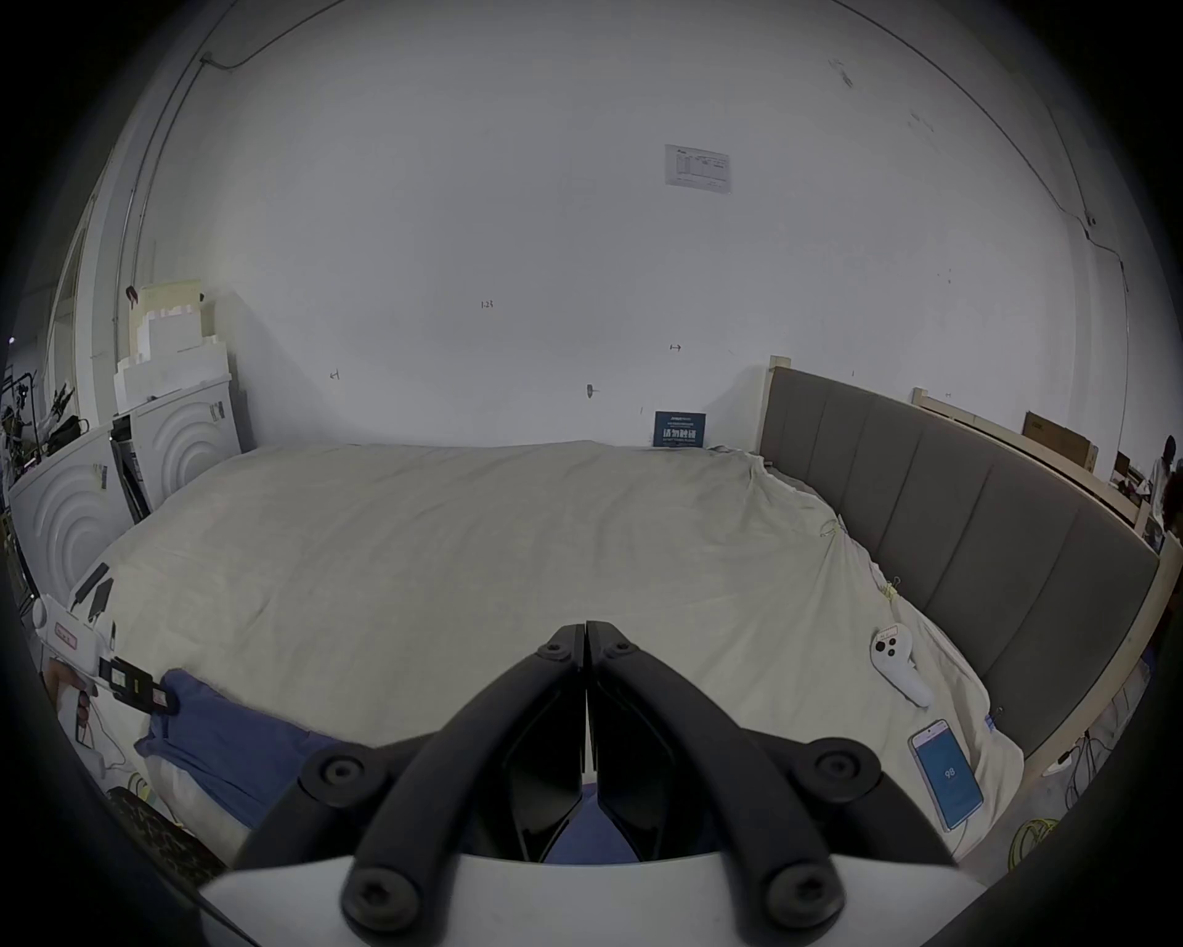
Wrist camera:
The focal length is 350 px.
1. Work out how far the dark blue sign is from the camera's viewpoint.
Approximately 1170mm
